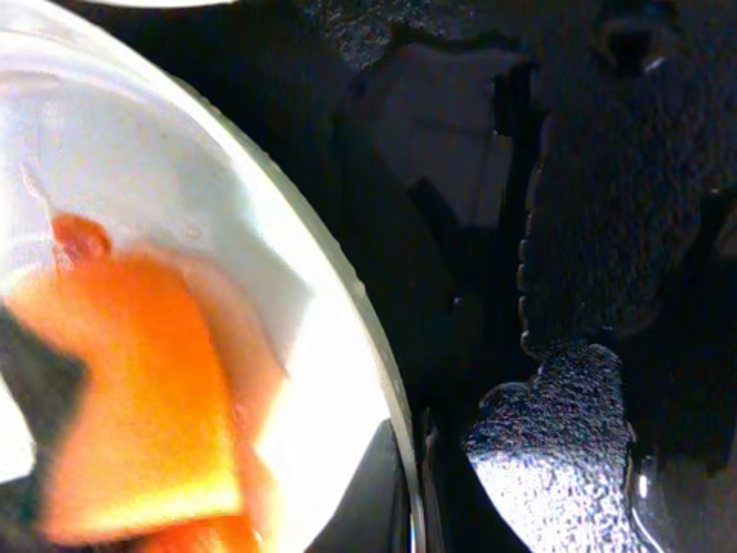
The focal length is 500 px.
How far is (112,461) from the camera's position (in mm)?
110

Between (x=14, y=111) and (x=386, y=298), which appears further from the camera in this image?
(x=14, y=111)

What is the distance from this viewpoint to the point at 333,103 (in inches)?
3.38

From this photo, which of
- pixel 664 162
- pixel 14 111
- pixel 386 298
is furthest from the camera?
pixel 14 111

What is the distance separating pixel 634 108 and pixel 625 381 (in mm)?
44

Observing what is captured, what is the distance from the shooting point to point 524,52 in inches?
2.84

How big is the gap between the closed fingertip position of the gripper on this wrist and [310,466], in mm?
25

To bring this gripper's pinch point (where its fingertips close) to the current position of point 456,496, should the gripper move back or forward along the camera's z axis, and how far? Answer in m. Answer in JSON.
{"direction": "back", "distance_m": 0.032}

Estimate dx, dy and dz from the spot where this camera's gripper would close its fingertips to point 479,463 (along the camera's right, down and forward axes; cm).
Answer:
(1.6, 0.2, 0.1)

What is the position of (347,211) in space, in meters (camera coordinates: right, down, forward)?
(-0.004, -0.012, 0.091)

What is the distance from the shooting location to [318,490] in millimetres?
111

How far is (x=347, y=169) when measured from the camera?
8.9 cm

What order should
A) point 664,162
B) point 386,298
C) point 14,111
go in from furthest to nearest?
1. point 14,111
2. point 386,298
3. point 664,162

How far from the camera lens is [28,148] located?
116 mm

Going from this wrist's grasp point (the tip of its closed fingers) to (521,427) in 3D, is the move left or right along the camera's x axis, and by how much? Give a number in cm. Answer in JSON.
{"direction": "right", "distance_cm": 2.2}

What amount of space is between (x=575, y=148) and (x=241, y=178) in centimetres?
6.1

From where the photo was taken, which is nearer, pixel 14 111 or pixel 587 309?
pixel 587 309

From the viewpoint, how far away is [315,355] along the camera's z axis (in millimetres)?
103

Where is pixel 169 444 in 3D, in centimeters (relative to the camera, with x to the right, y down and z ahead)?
(-4.3, 3.7, 11.1)

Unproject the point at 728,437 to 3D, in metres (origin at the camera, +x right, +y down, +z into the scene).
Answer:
(0.058, 0.026, 0.076)

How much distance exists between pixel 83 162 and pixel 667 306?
0.12m

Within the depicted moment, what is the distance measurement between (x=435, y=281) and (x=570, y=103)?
0.119ft

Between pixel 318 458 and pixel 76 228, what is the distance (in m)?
0.07

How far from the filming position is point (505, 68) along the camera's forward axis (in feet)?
0.24

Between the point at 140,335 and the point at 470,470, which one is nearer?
the point at 470,470

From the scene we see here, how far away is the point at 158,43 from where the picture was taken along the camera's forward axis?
0.314 feet

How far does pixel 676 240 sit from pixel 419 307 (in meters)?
0.04
